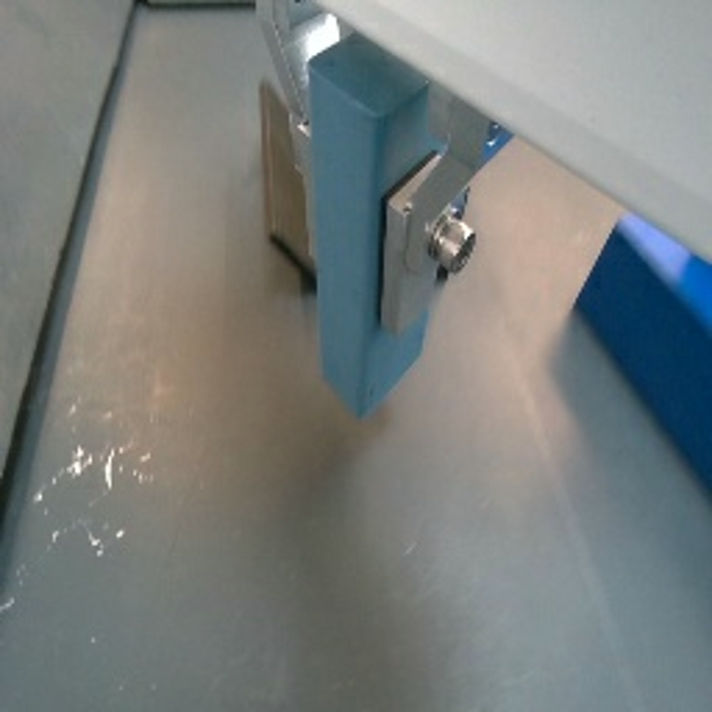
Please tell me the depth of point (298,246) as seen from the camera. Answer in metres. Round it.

Point (298,246) sits about 0.24 m away.

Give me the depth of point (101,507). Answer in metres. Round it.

It's about 0.19 m away.

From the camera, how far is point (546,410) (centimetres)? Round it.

23 cm.

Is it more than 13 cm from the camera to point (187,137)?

yes

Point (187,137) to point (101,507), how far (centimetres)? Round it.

About 22 cm, straight-line.

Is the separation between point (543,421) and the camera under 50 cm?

yes

